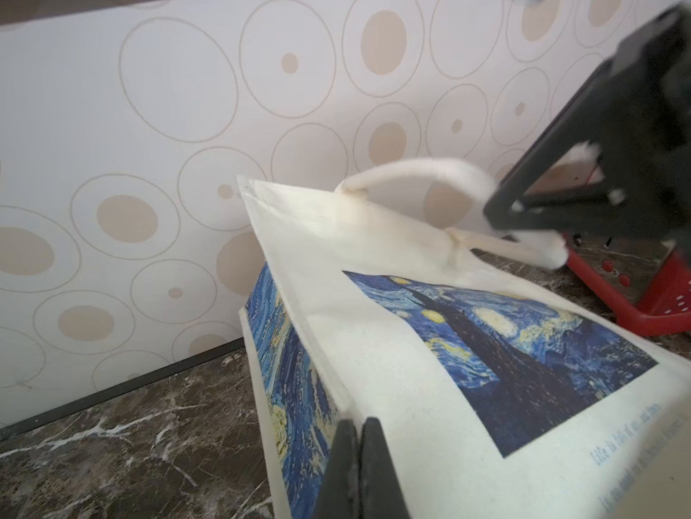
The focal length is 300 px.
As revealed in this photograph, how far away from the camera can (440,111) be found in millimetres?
421

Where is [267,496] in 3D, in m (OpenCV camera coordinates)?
(-0.081, 0.231, 0.320)

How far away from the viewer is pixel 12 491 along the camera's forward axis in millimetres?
365

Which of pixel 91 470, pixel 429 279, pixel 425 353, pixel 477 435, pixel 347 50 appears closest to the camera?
pixel 477 435

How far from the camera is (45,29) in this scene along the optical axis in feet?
0.865

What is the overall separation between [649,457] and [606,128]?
0.152 m

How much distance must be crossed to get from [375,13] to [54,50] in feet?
0.985

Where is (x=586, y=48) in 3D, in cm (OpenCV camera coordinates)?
(35.8, -29.2, 43.6)

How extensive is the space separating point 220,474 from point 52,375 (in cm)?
29.0

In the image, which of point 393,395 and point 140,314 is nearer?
point 393,395

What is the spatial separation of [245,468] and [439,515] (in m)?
0.318

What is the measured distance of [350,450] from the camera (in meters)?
0.078

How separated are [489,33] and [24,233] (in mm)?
580

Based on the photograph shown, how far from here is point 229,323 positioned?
49.1cm

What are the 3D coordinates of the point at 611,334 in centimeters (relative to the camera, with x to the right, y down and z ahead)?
(18.4, 4.9, 20.2)

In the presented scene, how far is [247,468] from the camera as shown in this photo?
0.342 metres

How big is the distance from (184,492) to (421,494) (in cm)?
35.0

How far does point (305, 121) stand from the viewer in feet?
1.217

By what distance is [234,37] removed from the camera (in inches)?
12.03

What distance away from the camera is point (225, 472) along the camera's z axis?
1.128ft

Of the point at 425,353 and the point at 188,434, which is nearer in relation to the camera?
the point at 425,353

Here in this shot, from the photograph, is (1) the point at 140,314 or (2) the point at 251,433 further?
(1) the point at 140,314

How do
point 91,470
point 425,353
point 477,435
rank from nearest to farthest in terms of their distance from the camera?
1. point 477,435
2. point 425,353
3. point 91,470
